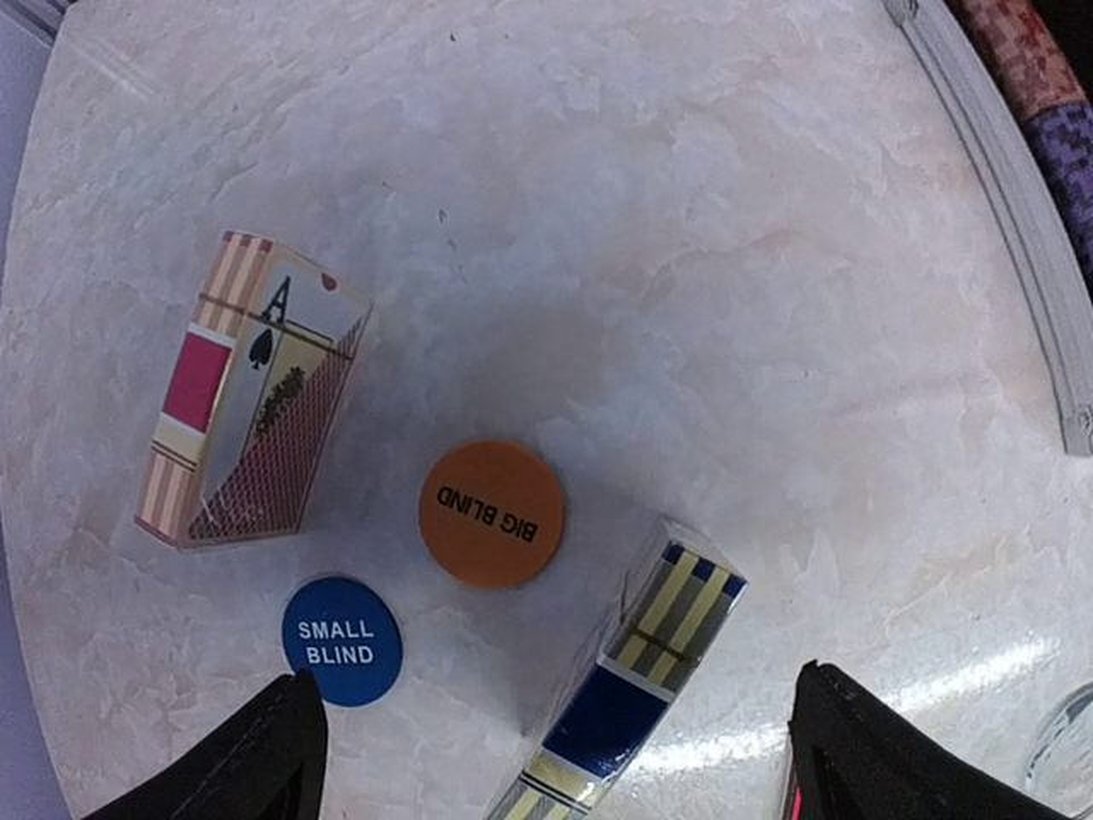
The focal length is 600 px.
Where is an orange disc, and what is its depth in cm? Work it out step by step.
Location: (490, 511)
Endpoints: (491, 441), (491, 588)
Size in pixels = 588 − 441 = 147 px
Physical size ≈ 4.8 cm
Depth = focal length × physical size ÷ size in pixels = 600 × 4.8 ÷ 147 = 19.6 cm
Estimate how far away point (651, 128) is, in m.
0.20
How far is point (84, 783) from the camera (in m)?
0.21
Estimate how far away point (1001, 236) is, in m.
0.18
